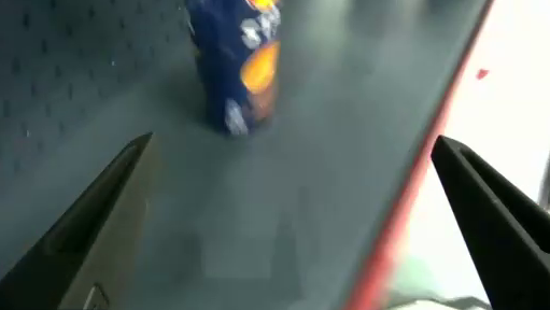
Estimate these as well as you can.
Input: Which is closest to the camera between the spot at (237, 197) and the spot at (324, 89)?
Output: the spot at (237, 197)
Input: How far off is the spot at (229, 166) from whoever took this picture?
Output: 0.311 m
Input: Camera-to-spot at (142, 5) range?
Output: 0.338 m
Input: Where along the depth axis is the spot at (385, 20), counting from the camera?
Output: 0.429 m
